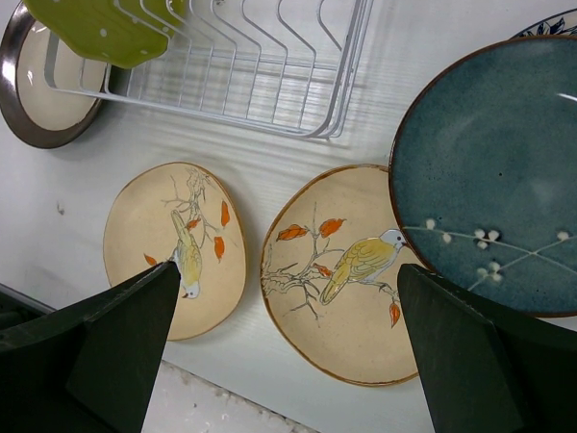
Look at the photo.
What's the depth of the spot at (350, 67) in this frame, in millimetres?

roughly 352 mm

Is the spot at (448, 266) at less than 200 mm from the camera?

no

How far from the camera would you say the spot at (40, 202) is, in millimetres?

roughly 545 mm

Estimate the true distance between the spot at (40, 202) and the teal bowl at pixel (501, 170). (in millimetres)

roughly 585 mm

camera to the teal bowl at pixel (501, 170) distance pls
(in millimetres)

roughly 304 mm

